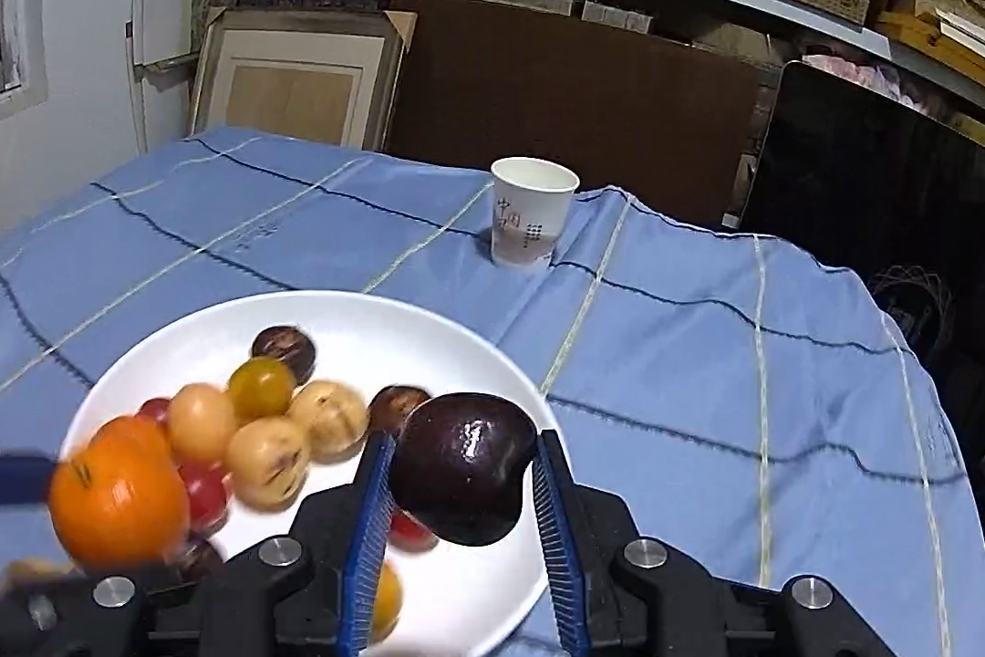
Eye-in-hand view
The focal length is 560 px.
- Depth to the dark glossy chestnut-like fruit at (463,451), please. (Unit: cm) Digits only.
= 10.9
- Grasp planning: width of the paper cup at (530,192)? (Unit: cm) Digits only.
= 6.0
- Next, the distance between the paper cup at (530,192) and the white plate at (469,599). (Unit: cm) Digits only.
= 30.4
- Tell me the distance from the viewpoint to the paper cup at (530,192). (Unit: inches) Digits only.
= 16.9
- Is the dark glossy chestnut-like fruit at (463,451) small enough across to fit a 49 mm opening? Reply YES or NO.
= YES.
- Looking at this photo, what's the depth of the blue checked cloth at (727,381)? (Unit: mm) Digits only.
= 385
